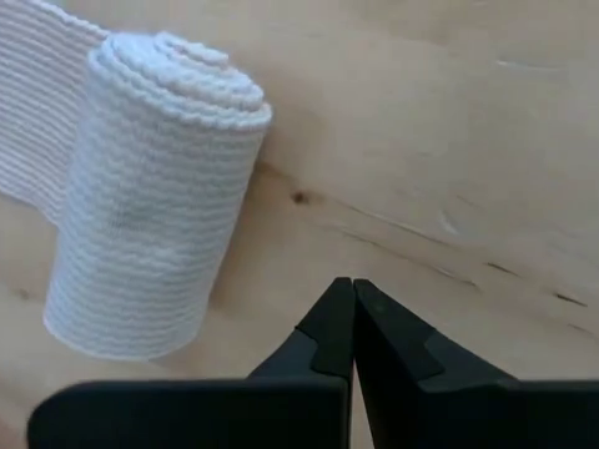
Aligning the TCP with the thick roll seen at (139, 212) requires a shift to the left.
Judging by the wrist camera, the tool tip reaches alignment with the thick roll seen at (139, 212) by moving up.
